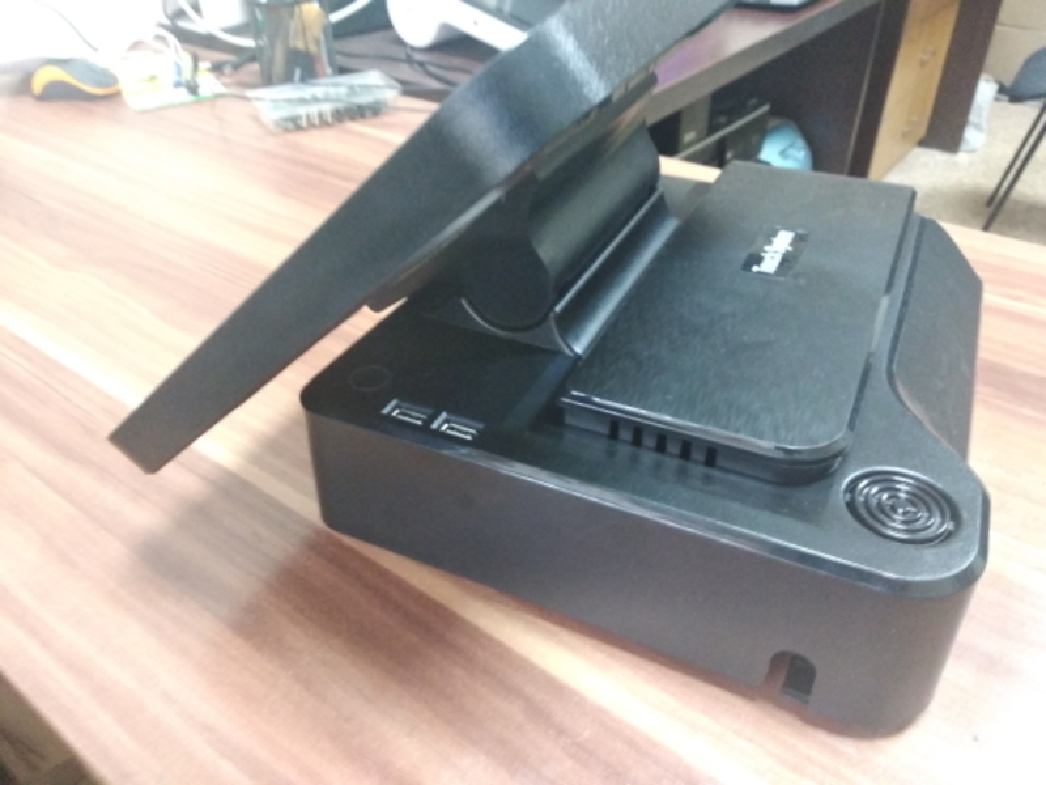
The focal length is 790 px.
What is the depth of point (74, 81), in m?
0.872
